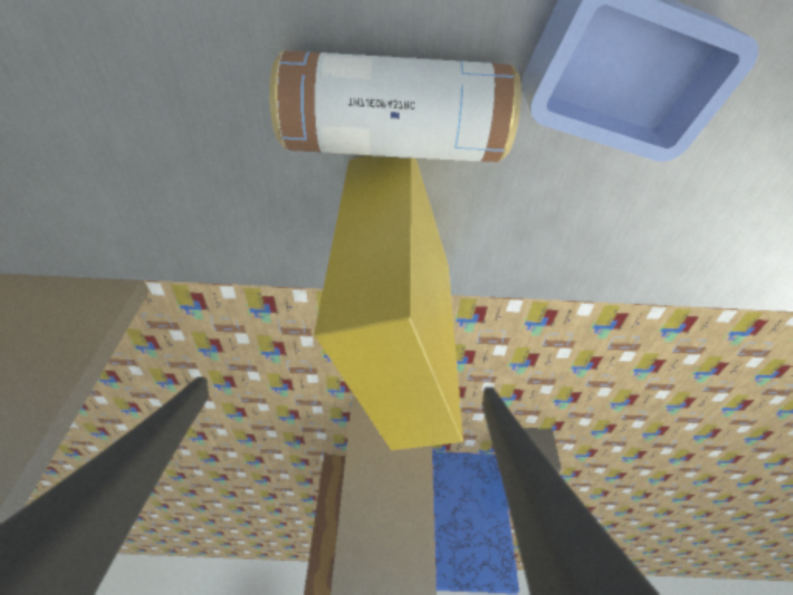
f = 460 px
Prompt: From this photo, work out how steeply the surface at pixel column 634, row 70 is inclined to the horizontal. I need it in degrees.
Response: 0

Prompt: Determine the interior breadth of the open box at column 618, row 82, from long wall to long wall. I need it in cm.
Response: 5.4

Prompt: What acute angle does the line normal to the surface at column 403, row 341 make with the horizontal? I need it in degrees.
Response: 90

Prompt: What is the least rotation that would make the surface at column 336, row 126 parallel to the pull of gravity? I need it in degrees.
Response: 89

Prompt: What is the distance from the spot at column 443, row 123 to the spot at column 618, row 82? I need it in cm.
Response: 11.4

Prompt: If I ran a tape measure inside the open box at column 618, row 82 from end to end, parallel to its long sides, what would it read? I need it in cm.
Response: 8.4

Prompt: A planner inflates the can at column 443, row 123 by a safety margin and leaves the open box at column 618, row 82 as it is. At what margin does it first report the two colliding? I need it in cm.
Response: 0.8

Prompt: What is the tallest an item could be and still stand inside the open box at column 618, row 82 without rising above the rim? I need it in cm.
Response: 2.6

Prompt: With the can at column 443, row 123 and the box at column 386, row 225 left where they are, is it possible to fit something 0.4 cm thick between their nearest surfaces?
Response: Yes

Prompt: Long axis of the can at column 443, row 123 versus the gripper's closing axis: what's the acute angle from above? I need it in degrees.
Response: 1

